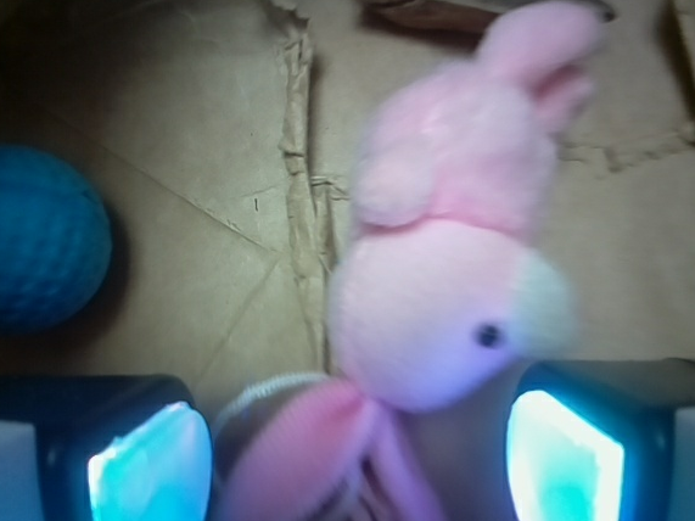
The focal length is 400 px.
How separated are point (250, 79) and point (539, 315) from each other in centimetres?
8.6

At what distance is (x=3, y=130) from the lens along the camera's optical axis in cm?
10.5

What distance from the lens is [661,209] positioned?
0.096 m

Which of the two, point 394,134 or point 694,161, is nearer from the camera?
point 394,134

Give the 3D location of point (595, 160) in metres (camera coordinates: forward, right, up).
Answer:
(0.099, 0.062, 0.025)

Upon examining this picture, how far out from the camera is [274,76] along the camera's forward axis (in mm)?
99

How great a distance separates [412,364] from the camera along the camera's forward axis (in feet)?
0.205

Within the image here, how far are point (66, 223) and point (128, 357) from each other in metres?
0.036

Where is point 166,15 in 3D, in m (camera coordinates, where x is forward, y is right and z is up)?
(0.102, -0.048, 0.066)

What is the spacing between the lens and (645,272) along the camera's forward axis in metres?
0.094

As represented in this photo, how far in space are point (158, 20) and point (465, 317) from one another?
0.108 m

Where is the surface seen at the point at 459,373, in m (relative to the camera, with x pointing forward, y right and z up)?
(0.062, 0.017, -0.018)

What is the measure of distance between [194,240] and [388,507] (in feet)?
0.236

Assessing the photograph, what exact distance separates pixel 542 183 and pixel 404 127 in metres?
0.028

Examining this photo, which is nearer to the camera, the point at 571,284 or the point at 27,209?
the point at 27,209

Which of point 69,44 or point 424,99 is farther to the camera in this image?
point 69,44

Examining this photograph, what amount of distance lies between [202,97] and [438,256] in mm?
76

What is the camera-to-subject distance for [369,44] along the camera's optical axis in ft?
0.342

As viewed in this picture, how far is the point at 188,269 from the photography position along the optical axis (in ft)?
0.318

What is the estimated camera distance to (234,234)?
9.7 cm

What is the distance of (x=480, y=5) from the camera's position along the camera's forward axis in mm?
89
